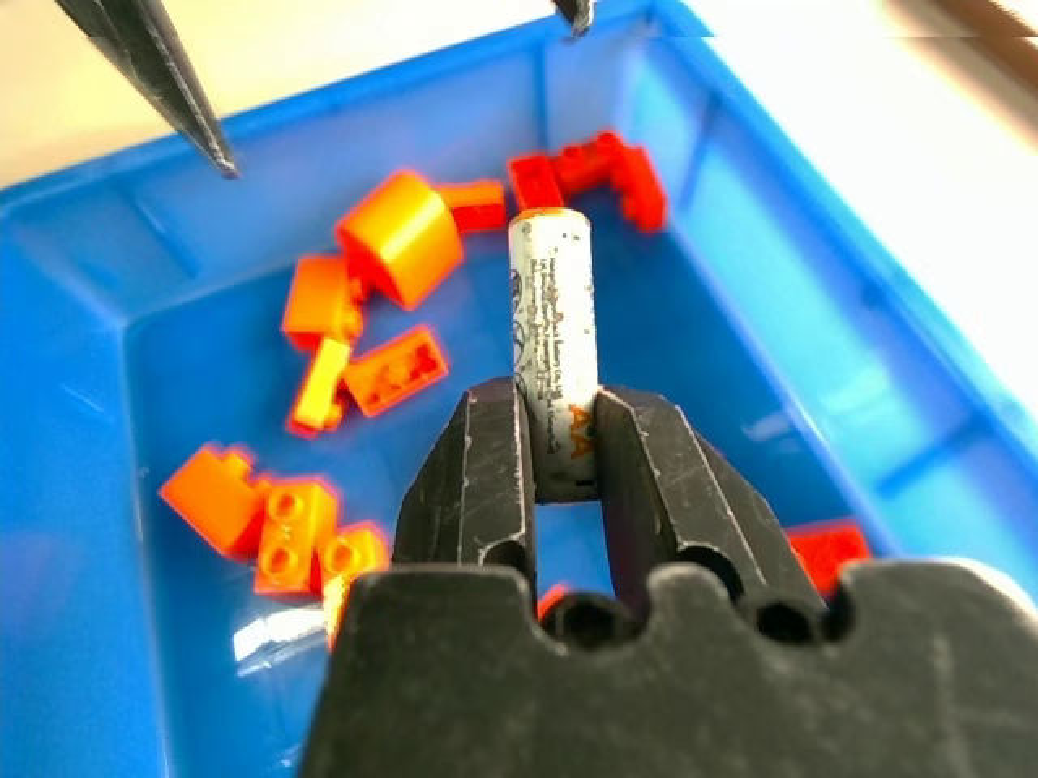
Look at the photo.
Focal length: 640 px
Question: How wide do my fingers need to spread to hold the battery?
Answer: 1.3 cm

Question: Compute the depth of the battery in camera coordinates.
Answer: 10.0 cm

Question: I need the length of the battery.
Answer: 4.7 cm

